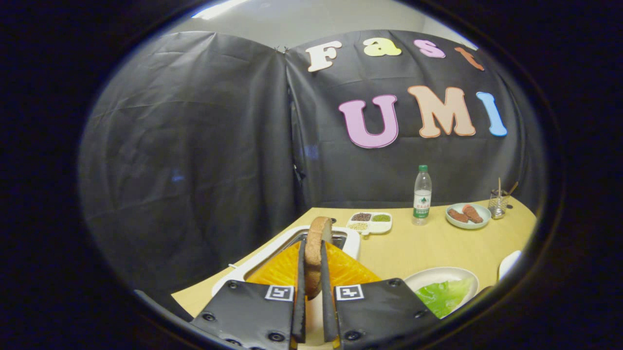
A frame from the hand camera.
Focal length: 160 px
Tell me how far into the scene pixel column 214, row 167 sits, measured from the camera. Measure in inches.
~21.8 inches
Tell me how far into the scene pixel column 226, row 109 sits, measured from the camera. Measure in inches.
~22.6 inches
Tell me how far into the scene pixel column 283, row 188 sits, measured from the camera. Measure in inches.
~32.6 inches
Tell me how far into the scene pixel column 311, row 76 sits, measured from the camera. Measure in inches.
~33.1 inches
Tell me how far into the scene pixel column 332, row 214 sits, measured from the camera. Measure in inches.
~27.6 inches
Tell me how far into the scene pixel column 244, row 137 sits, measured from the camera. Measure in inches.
~26.1 inches
